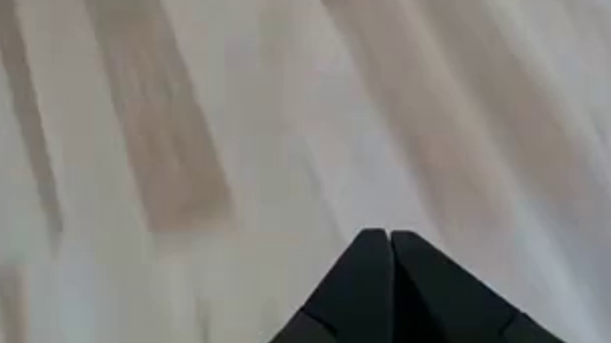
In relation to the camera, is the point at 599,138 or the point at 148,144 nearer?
the point at 599,138

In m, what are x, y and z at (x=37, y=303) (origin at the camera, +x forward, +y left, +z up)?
(0.339, 0.135, -0.067)

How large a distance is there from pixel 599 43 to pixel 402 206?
131 mm

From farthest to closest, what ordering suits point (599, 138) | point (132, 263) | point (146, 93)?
point (146, 93), point (132, 263), point (599, 138)

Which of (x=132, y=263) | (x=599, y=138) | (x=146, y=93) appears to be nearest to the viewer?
(x=599, y=138)

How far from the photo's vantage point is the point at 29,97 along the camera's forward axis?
0.389 m

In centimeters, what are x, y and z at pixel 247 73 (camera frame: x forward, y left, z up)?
(36.3, 3.2, 5.4)

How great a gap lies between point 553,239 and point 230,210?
15.5cm

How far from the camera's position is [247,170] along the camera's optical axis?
341mm

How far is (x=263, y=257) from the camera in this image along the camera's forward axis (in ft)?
1.054

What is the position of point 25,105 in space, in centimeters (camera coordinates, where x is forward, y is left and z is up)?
(38.8, 16.4, 3.9)

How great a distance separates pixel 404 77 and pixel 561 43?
8.2 cm

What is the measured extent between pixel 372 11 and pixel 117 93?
0.151 m

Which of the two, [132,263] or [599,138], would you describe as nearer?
[599,138]

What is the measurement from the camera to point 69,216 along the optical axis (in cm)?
35.3

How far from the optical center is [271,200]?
1.088 ft

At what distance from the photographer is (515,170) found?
30.8 centimetres

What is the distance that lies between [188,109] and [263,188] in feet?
0.218

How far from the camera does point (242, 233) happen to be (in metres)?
0.328

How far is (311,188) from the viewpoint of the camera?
0.329m

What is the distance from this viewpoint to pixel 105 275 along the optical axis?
336mm
